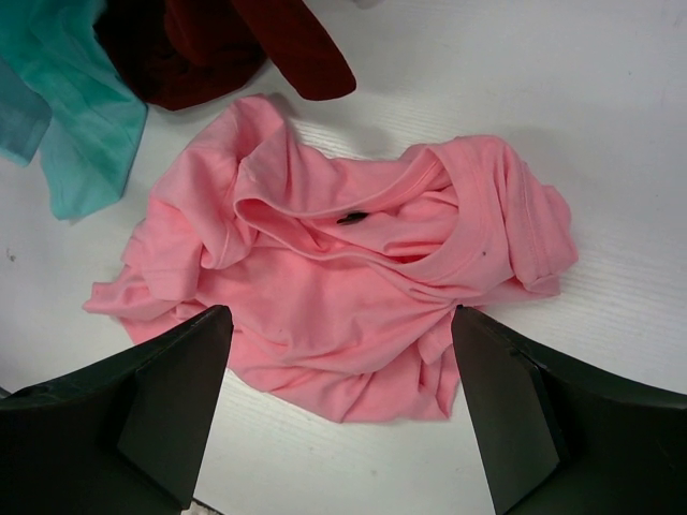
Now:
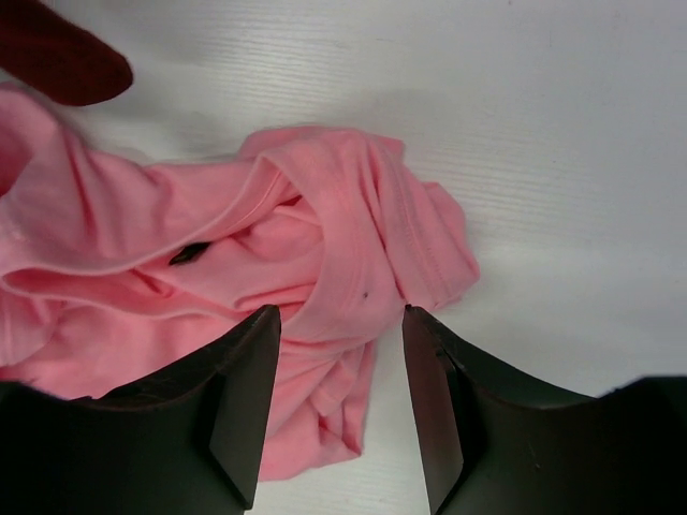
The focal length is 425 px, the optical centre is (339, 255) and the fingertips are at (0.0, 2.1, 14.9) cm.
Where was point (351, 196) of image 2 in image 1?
[485, 183]
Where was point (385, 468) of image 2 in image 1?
[466, 440]
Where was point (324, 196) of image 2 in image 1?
[465, 181]
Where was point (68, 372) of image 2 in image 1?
[244, 291]
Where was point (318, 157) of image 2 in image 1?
[466, 152]
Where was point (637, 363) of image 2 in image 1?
out of view
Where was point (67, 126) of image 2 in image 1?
[288, 125]
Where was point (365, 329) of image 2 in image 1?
[480, 283]
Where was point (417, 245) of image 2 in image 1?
[530, 224]
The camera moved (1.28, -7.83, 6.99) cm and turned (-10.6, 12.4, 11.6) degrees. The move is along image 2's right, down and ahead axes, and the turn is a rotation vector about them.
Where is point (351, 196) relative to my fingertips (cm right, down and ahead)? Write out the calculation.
Same point in image 1: (485, 183)
Lens distortion: small
Corrected for the turn = (485, 183) rotated by (10.6, -12.4, -11.6) degrees = (368, 85)
Disparity in y = 85 − 196 = -111 px
Pixels from centre = 85 − 255 = -170 px
Depth = (focal length × move down − pixels from centre × move ahead) / disparity = (425 × (-7.83) − (-170) × 6.99) / (-111) = (-3327.75 − (-1188.3)) / (-111) = -2139.45 / (-111) = 19.3 cm
Right of the camera = (x − centre x) × depth / focal length = (351 − 339) × 19.3 / 425 = 0.5 cm
Down from the camera = (y − centre y) × depth / focal length = (196 − 255) × 19.3 / 425 = -2.7 cm
Offset = (right, down, depth) − fingertips = (0.5, -2.7, 19.3) − (0.0, 2.1, 14.9) = (0.5, -4.8, 4.4) cm
Would closing now pinch that exact spot? no
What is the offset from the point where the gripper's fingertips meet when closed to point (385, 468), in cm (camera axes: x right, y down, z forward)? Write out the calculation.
Same point in image 1: (466, 440)
Lens distortion: small
Corrected for the turn = (466, 440) rotated by (10.6, -12.4, -11.6) degrees = (390, 330)
Disparity in y = 330 − 468 = -138 px
Pixels from centre = 330 − 255 = 75 px
Depth = (focal length × move down − pixels from centre × move ahead) / disparity = (425 × (-7.83) − 75 × 6.99) / (-138) = (-3327.75 − 524.25) / (-138) = -3852 / (-138) = 27.9 cm
Right of the camera = (x − centre x) × depth / focal length = (385 − 339) × 27.9 / 425 = 3.0 cm
Down from the camera = (y − centre y) × depth / focal length = (468 − 255) × 27.9 / 425 = 14.0 cm
Offset = (right, down, depth) − fingertips = (3.0, 14.0, 27.9) − (0.0, 2.1, 14.9) = (3.0, 11.9, 13.0) cm
Would closing now pinch that exact spot? no
